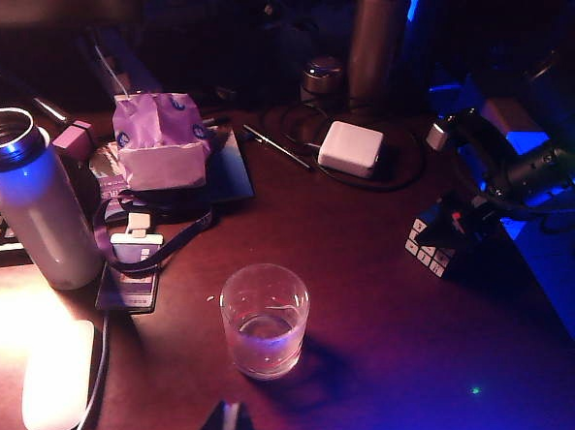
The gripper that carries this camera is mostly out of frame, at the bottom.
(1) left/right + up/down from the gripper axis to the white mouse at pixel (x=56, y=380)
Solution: left: 19.7 cm; down: 24.4 cm
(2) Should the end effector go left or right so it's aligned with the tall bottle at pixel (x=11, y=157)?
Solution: left
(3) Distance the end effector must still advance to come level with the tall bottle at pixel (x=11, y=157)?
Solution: 27.4 cm
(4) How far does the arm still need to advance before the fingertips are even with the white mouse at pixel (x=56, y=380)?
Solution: 23.1 cm
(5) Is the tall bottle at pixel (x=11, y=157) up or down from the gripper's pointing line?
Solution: down
